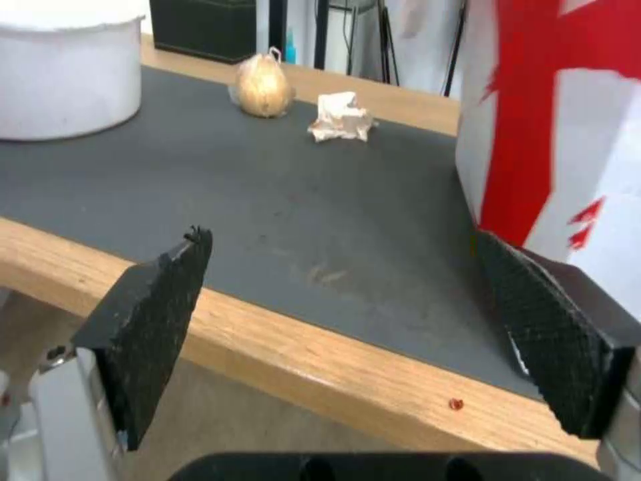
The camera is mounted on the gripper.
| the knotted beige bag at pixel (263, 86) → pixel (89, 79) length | 8.2 in |
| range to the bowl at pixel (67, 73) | 13.3 in |
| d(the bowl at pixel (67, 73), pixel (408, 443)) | 16.3 in |
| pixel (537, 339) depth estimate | 3.7 in |
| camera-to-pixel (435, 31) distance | 100.6 in |
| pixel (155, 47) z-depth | 29.7 in |
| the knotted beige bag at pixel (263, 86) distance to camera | 18.3 in |
